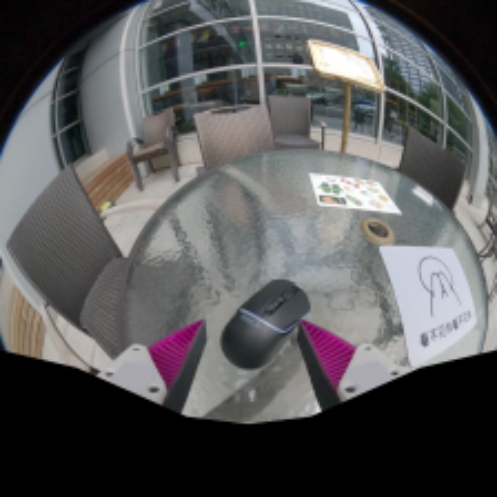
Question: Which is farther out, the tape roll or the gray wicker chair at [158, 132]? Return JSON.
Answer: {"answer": "gray wicker chair"}

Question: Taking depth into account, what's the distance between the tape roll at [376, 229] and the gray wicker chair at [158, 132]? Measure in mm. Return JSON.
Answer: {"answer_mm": 2803}

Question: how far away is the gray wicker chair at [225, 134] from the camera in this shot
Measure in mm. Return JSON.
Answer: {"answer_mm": 1046}

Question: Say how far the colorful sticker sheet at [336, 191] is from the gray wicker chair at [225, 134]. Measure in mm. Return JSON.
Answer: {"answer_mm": 929}

